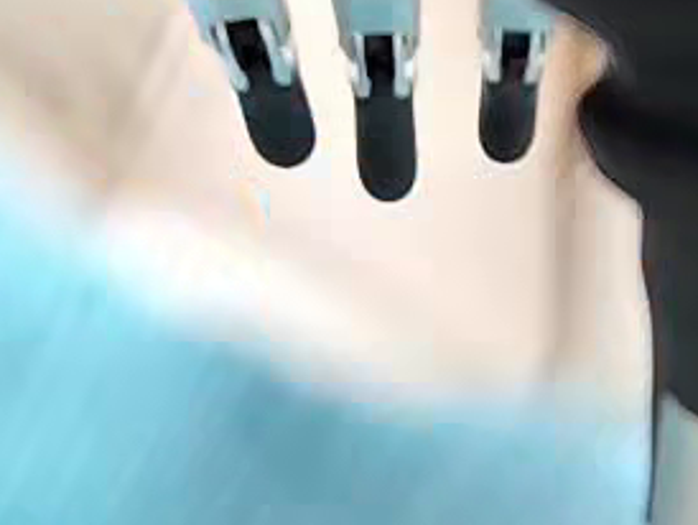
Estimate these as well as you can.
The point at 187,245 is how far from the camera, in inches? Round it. 7 in.
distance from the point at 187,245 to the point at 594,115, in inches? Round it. 5 in.
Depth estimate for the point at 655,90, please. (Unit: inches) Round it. 2 in.
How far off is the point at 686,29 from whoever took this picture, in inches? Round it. 2 in.
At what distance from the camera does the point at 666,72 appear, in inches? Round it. 2 in.
